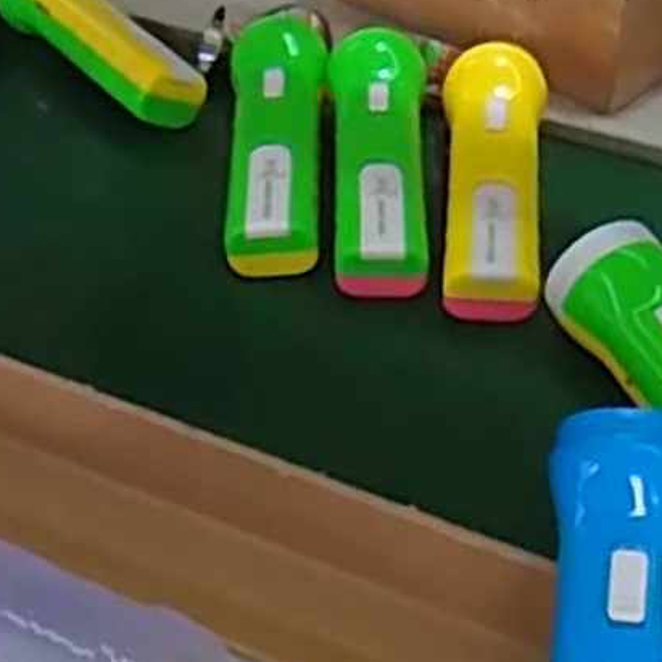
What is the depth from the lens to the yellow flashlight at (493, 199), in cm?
59.0
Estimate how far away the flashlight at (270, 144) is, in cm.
62.1
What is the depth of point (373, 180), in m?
0.581
